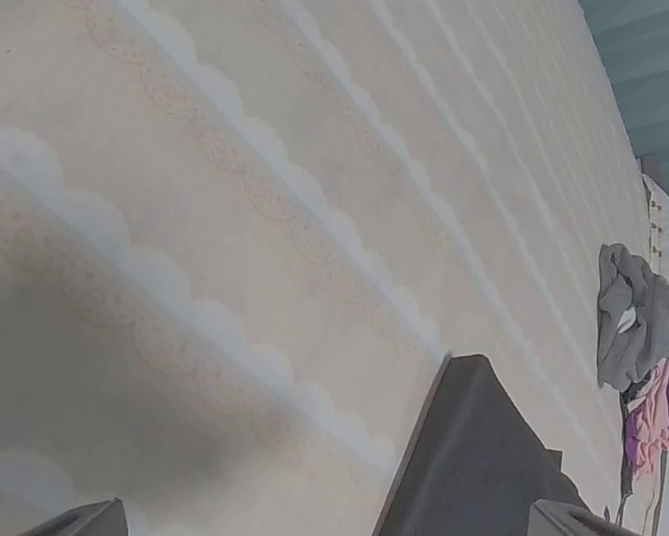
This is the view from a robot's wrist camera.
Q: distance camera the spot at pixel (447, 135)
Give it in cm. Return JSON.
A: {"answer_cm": 30.1}
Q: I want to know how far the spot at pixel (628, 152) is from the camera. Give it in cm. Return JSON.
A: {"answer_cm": 112.6}
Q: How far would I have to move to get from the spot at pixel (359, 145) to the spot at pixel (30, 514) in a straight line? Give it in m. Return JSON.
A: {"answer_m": 0.214}
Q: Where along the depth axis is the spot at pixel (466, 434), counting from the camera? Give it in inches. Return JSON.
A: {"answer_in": 9.6}
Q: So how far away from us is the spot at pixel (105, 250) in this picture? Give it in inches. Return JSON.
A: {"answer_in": 5.2}
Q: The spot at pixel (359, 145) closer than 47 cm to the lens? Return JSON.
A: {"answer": true}
